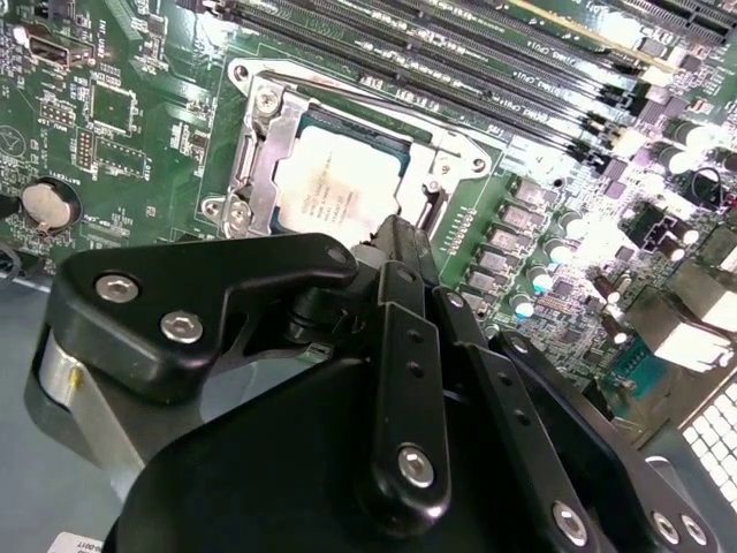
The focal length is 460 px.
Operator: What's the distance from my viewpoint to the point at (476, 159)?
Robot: 175 millimeters
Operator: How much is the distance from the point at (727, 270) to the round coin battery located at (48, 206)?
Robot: 276 millimeters
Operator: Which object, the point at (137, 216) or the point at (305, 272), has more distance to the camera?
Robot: The point at (137, 216)
